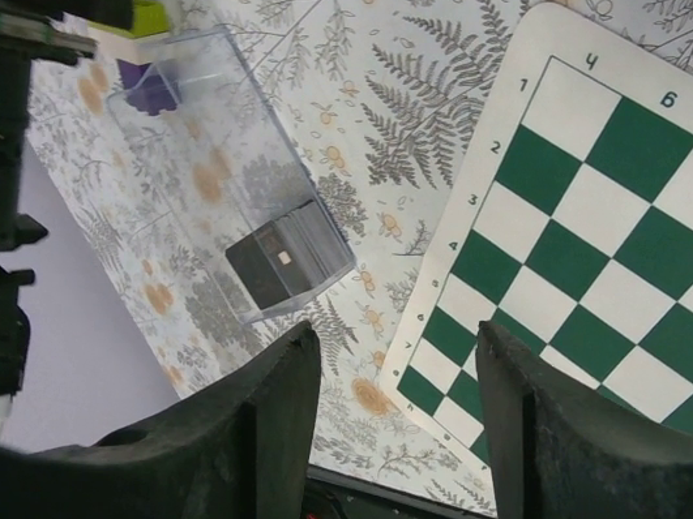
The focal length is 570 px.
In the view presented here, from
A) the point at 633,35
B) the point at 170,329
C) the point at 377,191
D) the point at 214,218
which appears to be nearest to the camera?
the point at 633,35

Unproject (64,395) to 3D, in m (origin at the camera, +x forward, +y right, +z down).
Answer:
(0.863, -0.409, 0.199)

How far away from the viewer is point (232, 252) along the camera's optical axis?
0.450 metres

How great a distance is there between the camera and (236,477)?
77mm

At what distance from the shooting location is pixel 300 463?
121mm

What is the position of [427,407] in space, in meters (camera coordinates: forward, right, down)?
(0.447, 0.065, 0.118)

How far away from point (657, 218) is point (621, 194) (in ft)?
0.063

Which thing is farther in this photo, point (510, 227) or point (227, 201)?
point (227, 201)

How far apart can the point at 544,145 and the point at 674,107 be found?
63 millimetres

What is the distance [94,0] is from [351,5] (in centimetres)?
13.0

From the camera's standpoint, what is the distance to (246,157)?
455 mm

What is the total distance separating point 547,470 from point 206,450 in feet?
0.147

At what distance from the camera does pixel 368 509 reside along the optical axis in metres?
0.610

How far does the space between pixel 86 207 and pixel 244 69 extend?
43.7 centimetres

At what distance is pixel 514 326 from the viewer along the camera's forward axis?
1.120 feet

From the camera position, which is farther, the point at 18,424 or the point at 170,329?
the point at 18,424

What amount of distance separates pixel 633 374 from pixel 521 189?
0.396 feet

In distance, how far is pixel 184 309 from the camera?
0.695 metres

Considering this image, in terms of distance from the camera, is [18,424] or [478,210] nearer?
[478,210]

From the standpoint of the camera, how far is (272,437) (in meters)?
0.095

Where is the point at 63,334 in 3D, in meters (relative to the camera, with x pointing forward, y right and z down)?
(0.865, -0.411, 0.110)

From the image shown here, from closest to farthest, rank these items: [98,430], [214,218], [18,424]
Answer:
[214,218] < [18,424] < [98,430]

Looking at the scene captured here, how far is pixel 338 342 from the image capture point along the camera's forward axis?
0.493m
